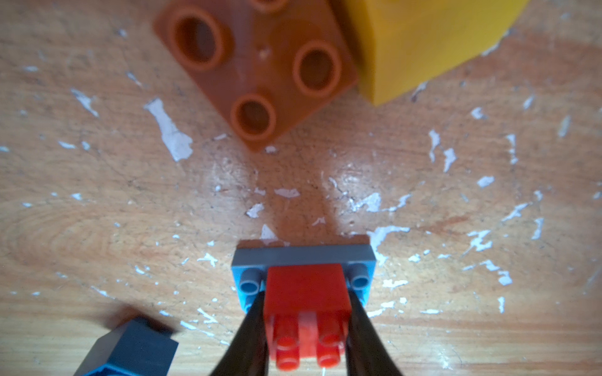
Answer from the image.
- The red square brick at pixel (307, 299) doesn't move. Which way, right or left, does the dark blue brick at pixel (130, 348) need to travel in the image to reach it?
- Right.
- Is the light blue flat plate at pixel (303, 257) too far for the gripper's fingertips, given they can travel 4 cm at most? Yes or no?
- No.
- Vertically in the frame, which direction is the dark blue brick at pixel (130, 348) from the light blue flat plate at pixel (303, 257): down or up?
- Down.
